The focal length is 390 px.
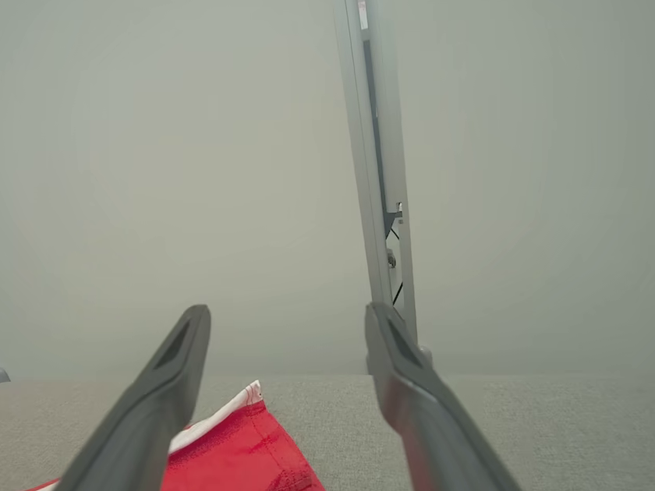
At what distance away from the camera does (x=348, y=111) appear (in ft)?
1.886

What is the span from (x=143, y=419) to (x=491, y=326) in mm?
648

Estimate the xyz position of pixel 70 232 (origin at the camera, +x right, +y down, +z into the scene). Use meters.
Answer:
(-0.497, -0.025, 0.694)

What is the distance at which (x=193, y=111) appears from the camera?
1.964ft

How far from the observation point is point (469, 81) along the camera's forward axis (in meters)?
0.539

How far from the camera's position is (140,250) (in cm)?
68.5

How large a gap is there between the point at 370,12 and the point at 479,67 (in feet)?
0.539

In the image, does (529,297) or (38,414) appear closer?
(38,414)

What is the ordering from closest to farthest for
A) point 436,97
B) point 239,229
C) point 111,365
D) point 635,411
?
1. point 635,411
2. point 436,97
3. point 239,229
4. point 111,365

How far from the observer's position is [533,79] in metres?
0.525

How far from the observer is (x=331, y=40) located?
54.9 cm

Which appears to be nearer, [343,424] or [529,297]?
[343,424]

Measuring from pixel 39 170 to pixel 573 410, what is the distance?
85.3cm

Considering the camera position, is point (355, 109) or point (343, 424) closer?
point (343, 424)

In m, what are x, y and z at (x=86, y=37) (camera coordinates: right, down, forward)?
(-0.390, -0.338, 0.580)

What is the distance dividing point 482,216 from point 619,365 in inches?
12.04

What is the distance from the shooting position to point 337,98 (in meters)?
0.570

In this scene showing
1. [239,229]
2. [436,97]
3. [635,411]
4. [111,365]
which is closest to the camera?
[635,411]

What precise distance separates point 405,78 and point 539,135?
19.3 cm

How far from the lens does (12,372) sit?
0.831 meters

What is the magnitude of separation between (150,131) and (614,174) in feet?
2.222

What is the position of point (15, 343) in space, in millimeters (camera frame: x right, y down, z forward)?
(-718, 227, 802)

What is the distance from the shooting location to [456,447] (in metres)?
0.065
